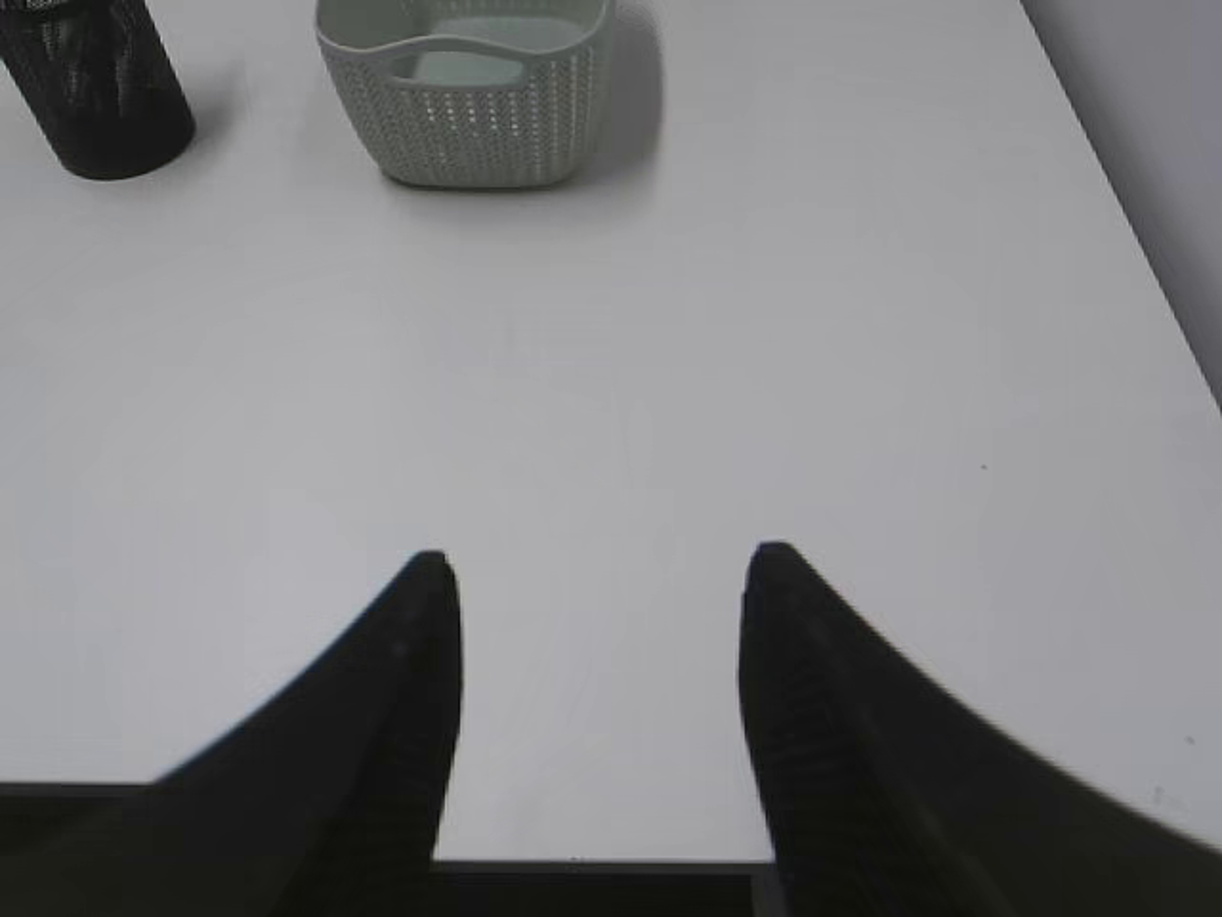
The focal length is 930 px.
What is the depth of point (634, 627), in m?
0.35
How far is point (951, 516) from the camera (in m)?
0.37
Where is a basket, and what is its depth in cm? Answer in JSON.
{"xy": [464, 94], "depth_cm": 45.7}
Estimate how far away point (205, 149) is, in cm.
54.3
